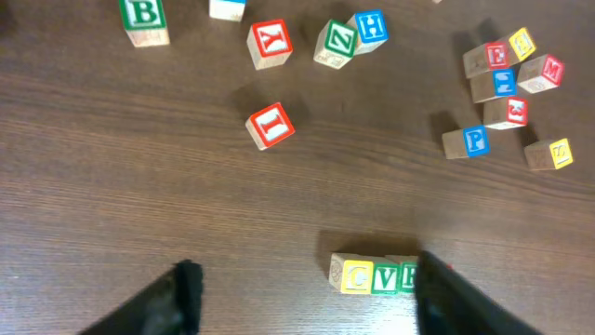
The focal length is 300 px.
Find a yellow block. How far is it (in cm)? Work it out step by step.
Location: (522, 42)
Endpoints: (515, 32), (529, 55)
Size in pixels = √((529 − 515)² + (55 − 32)²) = 27 px
Actual size ≈ 3.1 cm
Distance from the camera = focal length × actual size ÷ size in pixels = 300 × 3.1 ÷ 27 = 34.4 cm
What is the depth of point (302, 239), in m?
0.295
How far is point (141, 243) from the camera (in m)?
0.254
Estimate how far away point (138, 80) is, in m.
0.259
